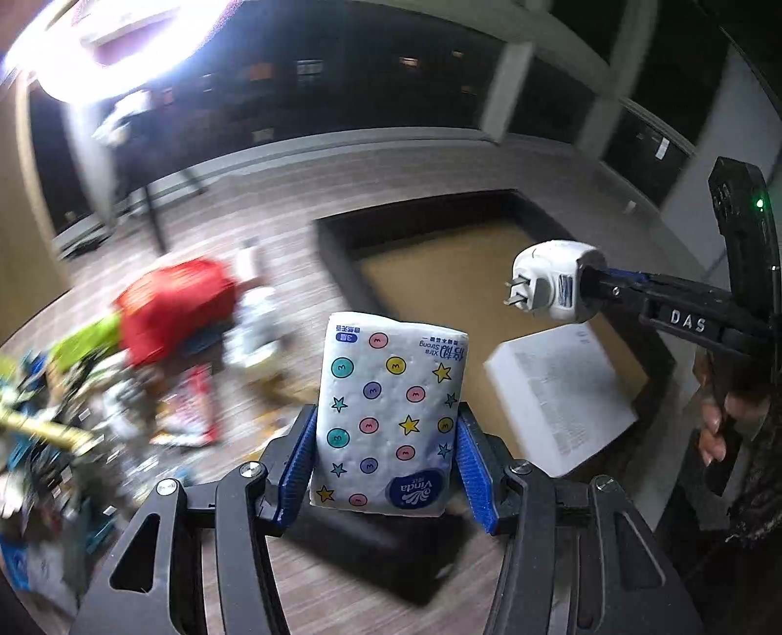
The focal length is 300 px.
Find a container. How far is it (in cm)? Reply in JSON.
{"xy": [337, 254], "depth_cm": 25.2}
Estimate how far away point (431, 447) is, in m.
0.10
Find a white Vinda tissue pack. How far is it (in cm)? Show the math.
Pixel: (388, 415)
Endpoints: (317, 407), (457, 425)
Size in the image = √((457 - 317)² + (425 - 407)²) = 141 px
Physical size ≈ 5.2 cm
Distance from the camera = focal length × physical size / size in the image = 300 × 5.2 / 141 = 11.1 cm
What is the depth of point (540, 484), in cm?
6.8
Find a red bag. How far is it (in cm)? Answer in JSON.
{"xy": [180, 303], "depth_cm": 19.4}
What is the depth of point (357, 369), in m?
0.10
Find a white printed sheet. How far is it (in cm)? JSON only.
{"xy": [557, 391], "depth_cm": 21.4}
